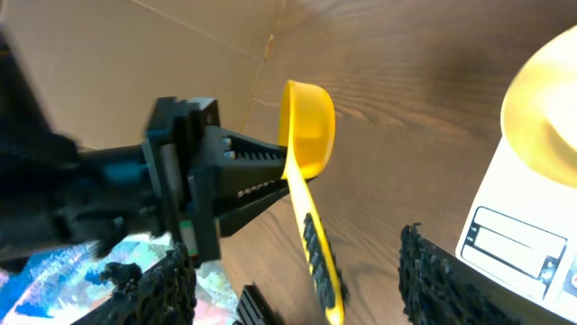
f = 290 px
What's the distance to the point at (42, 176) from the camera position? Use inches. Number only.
6
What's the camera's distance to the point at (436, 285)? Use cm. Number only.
7
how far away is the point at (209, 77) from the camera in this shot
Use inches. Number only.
33
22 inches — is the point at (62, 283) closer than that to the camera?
No
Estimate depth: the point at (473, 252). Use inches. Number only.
11
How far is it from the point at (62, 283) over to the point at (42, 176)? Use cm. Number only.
87
